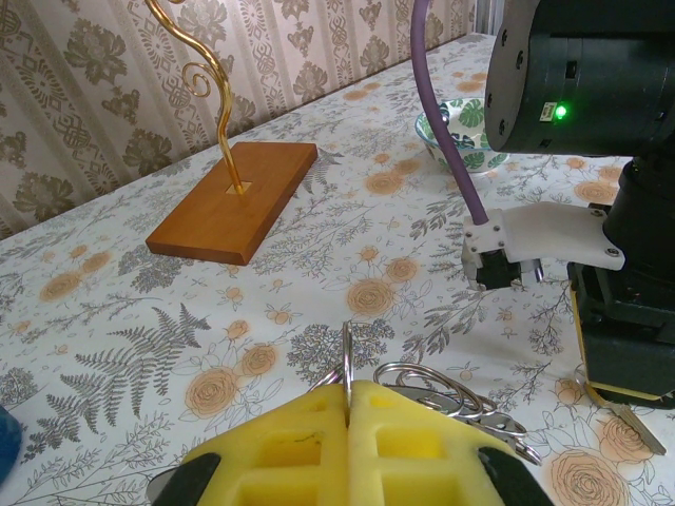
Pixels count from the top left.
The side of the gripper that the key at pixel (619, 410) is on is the right.
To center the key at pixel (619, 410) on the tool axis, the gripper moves 17.3cm right and 12.8cm down.
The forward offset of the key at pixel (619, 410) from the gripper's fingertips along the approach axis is 11.8cm.
